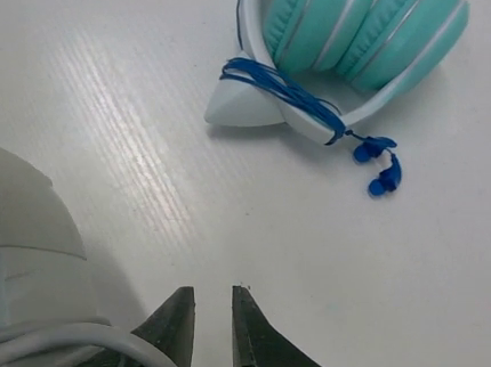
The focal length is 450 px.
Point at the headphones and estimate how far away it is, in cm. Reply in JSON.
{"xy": [304, 19], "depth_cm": 25.3}
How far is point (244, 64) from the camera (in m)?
0.275
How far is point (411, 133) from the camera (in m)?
0.323
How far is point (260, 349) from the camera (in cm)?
9.1
